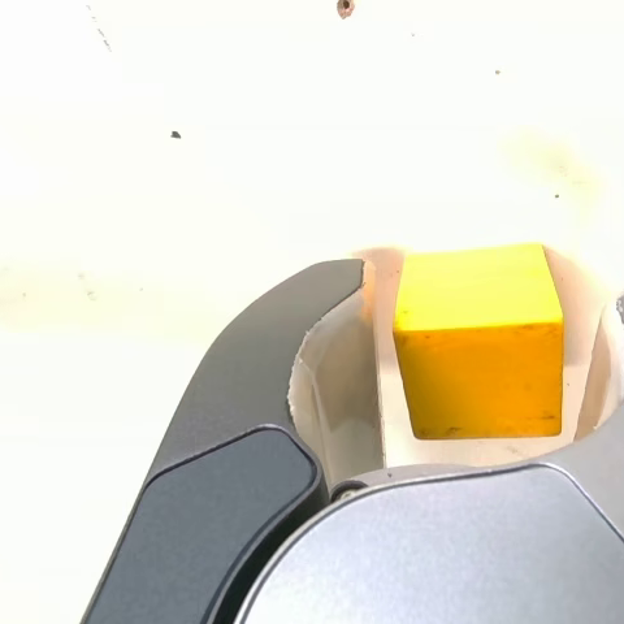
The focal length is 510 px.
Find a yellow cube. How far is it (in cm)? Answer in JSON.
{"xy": [481, 363], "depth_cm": 11.8}
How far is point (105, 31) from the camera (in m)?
0.134
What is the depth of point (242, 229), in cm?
16.1
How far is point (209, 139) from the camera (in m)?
0.146
